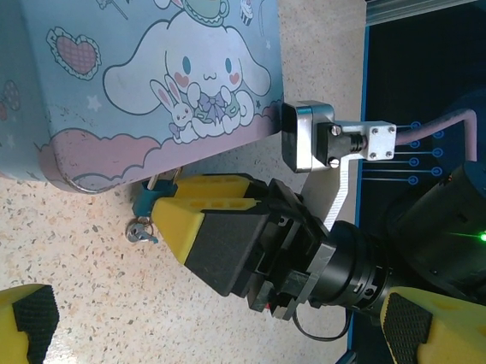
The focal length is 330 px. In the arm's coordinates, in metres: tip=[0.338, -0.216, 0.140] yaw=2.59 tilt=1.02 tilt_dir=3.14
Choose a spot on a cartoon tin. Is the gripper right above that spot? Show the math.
Cartoon tin: pixel (110, 62)
Where the gripper would land: (15, 245)
Offset right in the image ≈ 0.004 m
Offset up in the image ≈ 0.080 m
Image right, in the arm's axes = (cos(yaw), sin(yaw)) = (cos(2.59), sin(2.59)) = (-0.852, 0.524)
Image up, in the arm's axes = (-sin(yaw), cos(yaw)) = (-0.524, -0.852)
Move = offset right · image right + offset up · image up = 0.004 · (-0.852, 0.524) + 0.080 · (-0.524, -0.852) = (-0.045, -0.066) m
Target = tip + move = (0.338, -0.216) + (-0.045, -0.066) = (0.293, -0.282) m
Distance to move = √((-0.045)² + (-0.066)²) = 0.080 m
Lined up (within 0.02 m)? 0.080 ≥ 0.02, so no
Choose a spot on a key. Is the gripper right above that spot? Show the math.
Key: pixel (141, 231)
Where the gripper would land: (15, 245)
Offset right in the image ≈ 0.079 m
Offset up in the image ≈ -0.003 m
Image right, in the arm's axes = (cos(yaw), sin(yaw)) = (cos(2.59), sin(2.59)) = (-0.852, 0.524)
Image up, in the arm's axes = (-sin(yaw), cos(yaw)) = (-0.524, -0.852)
Move = offset right · image right + offset up · image up = 0.079 · (-0.852, 0.524) + (-0.003) · (-0.524, -0.852) = (-0.066, 0.044) m
Target = tip + move = (0.338, -0.216) + (-0.066, 0.044) = (0.272, -0.172) m
Distance to move = √((-0.066)² + 0.044²) = 0.079 m
Lined up (within 0.02 m)? 0.079 ≥ 0.02, so no
